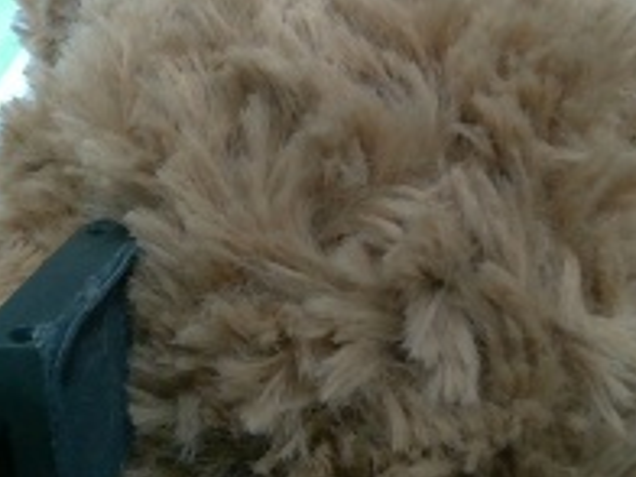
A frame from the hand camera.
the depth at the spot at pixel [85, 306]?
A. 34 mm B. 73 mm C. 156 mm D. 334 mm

B

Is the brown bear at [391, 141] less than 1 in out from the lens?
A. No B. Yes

A

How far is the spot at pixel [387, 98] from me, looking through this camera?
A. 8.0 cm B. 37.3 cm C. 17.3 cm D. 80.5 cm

A

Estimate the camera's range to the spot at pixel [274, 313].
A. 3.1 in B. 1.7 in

A

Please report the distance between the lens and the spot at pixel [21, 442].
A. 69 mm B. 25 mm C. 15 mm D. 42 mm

A

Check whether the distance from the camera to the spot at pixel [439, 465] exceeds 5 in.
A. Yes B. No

B

